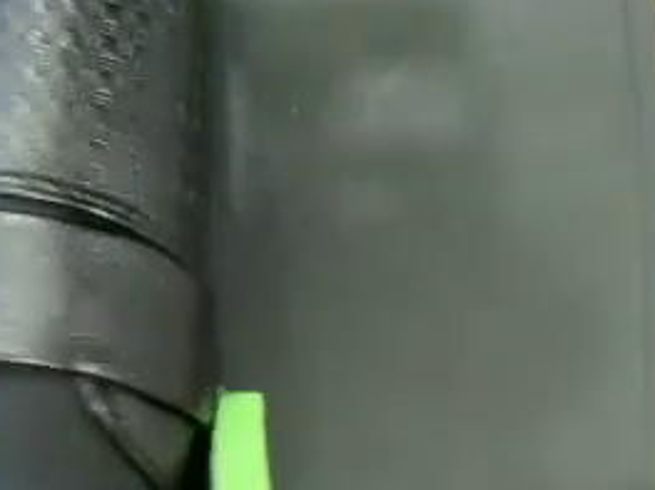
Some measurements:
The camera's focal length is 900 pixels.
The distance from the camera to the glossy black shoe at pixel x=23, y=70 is twelve centimetres.
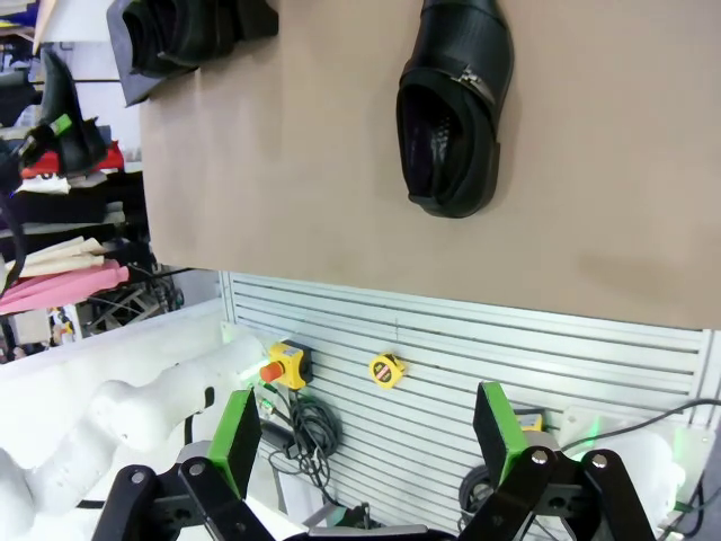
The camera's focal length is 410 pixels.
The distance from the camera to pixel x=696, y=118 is twenty-six centimetres.
